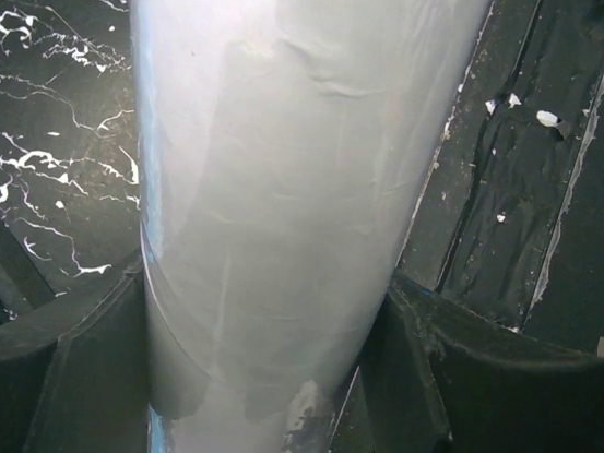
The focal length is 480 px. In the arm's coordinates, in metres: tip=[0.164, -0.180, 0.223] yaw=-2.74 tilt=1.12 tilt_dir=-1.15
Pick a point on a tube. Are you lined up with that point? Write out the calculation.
Tube: at (305, 27)
Spot straight below the gripper: (256, 251)
Error right in the image ≈ 0.011 m
Error up in the image ≈ 0.018 m
Image right, in the arm's axes = (cos(yaw), sin(yaw)) = (cos(-2.74), sin(-2.74)) = (-0.920, -0.391)
Image up, in the arm's axes = (-sin(yaw), cos(yaw)) = (0.391, -0.920)
Move = error right × image right + error up × image up = 0.011 × (-0.920, -0.391) + 0.018 × (0.391, -0.920) = (-0.003, -0.021) m
Goal = tip + move = (0.164, -0.180) + (-0.003, -0.021) = (0.161, -0.201) m
Distance to move = √((-0.003)² + (-0.021)²) = 0.021 m
Lined up (within 0.02 m)? 0.021 ≥ 0.02, so no
